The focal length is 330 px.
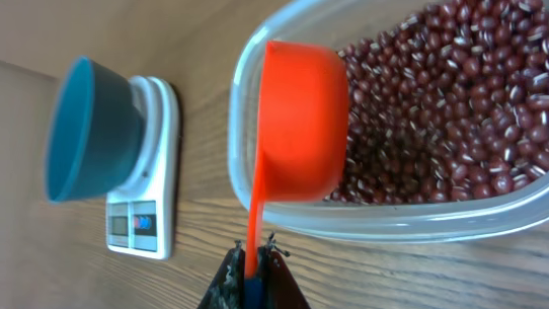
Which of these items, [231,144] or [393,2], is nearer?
[393,2]

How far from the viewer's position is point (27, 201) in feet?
3.149

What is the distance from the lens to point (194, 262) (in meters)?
0.320

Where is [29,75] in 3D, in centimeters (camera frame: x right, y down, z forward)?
(-73.5, -23.7, 94.8)

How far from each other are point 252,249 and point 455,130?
0.115m

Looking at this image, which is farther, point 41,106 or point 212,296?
point 41,106

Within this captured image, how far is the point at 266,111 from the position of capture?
106 mm

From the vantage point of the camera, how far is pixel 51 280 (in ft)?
2.151

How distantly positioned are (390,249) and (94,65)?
326 millimetres

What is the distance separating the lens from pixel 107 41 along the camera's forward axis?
67.0 cm

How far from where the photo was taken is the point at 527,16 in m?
0.130

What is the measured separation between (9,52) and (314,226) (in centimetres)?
101.1

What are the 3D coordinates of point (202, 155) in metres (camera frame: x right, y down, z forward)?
(-0.076, 0.001, 0.344)

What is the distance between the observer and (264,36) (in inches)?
7.24

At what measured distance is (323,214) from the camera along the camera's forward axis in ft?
0.467

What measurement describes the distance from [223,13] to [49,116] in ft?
2.954

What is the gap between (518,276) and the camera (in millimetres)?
150

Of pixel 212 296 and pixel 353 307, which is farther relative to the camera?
pixel 353 307

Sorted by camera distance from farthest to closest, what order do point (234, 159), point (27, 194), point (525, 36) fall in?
point (27, 194) → point (234, 159) → point (525, 36)

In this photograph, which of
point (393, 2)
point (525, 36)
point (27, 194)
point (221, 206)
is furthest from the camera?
point (27, 194)

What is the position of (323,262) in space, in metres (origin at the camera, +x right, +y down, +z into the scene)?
(0.032, 0.072, 0.221)

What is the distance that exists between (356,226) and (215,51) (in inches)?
11.34

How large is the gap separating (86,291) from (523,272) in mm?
564
